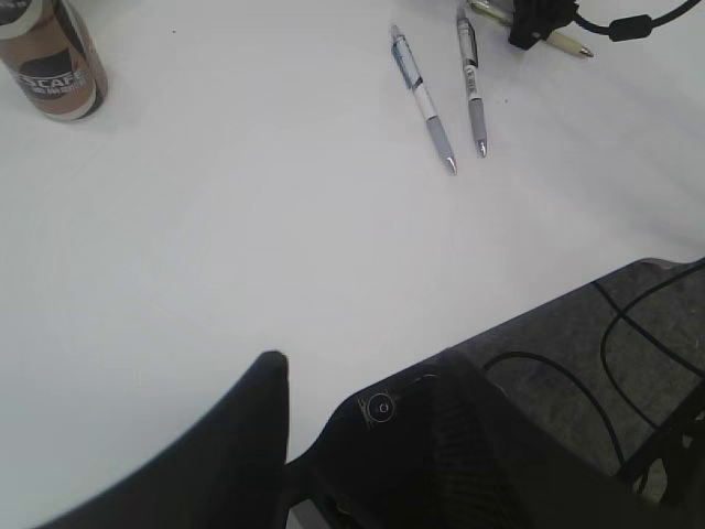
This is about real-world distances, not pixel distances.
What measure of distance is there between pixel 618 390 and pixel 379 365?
1.17m

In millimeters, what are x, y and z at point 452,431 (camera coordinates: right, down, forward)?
(19, 35, 102)

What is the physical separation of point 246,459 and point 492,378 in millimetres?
1308

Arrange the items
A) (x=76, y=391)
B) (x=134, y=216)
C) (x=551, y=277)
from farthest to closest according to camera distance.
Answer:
(x=551, y=277) → (x=134, y=216) → (x=76, y=391)

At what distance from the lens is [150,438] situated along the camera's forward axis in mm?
376

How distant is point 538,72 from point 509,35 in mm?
44

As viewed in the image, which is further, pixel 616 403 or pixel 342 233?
pixel 616 403

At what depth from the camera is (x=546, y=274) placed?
0.47 meters

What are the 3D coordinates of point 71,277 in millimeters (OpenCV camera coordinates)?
(-200, 22, 388)

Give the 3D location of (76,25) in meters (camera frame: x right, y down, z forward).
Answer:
(-0.174, -0.139, 0.345)

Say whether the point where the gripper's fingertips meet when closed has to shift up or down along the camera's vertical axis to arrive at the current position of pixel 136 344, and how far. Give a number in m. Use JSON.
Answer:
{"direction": "down", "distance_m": 0.038}

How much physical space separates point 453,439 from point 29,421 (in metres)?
0.36

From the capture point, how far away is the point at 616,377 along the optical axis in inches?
54.31

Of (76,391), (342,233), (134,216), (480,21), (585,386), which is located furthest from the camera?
(585,386)

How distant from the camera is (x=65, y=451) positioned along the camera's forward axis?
1.191ft

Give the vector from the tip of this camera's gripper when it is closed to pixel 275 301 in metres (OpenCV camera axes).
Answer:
(-0.062, 0.010, 0.296)

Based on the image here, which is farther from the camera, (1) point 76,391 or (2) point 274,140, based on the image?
(2) point 274,140

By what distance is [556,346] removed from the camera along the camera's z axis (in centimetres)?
136.0

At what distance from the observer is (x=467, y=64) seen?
1.651 feet

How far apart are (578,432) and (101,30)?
1.32m

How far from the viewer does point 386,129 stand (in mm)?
472

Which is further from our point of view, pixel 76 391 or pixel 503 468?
pixel 76 391

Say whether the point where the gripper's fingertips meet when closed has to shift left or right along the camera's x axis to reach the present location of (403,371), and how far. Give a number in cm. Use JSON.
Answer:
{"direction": "right", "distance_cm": 3.9}

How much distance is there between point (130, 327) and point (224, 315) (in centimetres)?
6.5

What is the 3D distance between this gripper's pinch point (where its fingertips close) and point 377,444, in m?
0.82

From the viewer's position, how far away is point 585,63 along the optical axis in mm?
535

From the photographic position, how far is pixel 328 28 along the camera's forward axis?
1.583ft
